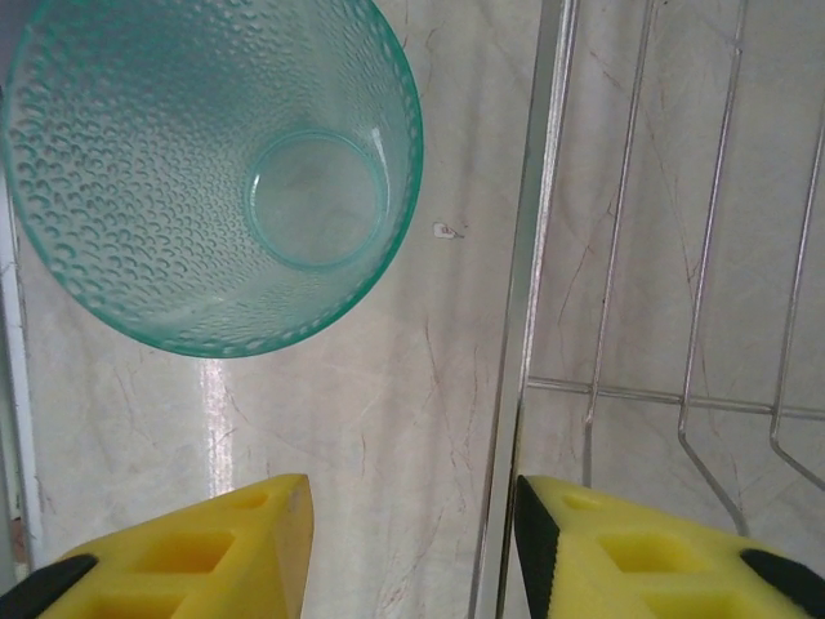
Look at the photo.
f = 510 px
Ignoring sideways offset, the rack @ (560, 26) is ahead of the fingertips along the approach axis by 5.4 inches.
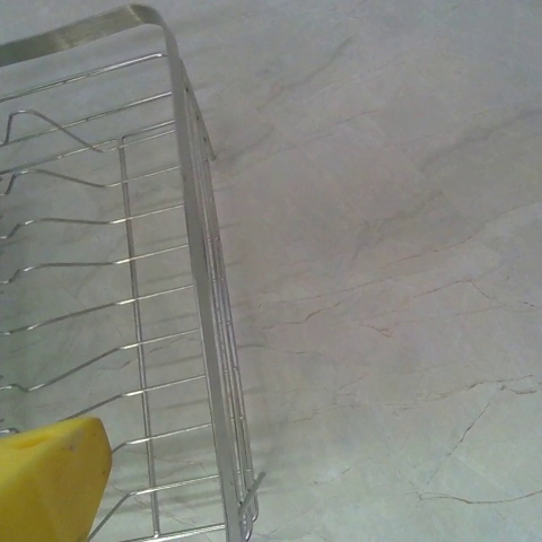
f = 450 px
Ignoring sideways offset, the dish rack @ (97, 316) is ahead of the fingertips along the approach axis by 8.5 inches.
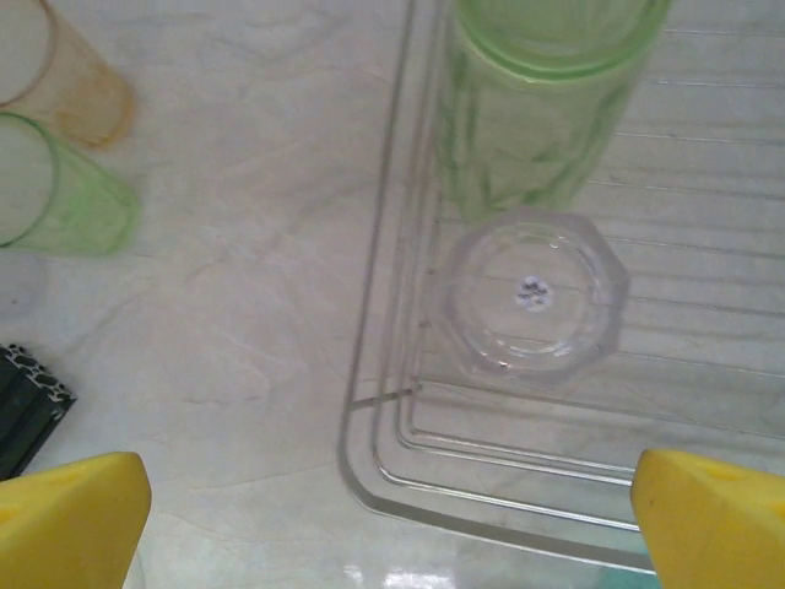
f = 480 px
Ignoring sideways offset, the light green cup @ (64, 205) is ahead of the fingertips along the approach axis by 7.0 inches.
